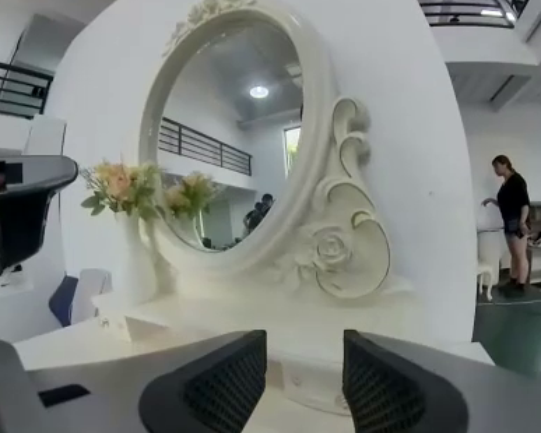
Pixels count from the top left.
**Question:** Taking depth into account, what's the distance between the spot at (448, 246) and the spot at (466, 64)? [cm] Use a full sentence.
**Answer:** Going straight from the spot at (448, 246) to the spot at (466, 64) covers 224.3 centimeters.

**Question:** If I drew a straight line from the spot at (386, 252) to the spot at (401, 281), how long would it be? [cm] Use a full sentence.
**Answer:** The direct distance between the spot at (386, 252) and the spot at (401, 281) works out to 5.5 centimeters.

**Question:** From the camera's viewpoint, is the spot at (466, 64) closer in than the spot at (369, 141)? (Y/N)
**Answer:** N

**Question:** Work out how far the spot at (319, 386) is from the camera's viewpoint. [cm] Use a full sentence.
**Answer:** The distance between the lens and the spot at (319, 386) is 18.7 centimeters.

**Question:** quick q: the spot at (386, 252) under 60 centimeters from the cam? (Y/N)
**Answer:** Y

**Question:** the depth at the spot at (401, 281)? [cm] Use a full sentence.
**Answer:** The photo places the spot at (401, 281) at a depth of 25.8 centimeters.

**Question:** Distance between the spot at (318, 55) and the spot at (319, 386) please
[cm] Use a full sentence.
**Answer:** In the real scene, the spot at (318, 55) and the spot at (319, 386) are separated by 47.2 centimeters, point to point.

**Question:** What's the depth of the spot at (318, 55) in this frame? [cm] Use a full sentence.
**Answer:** The range from the camera to the spot at (318, 55) is 30.0 centimeters.

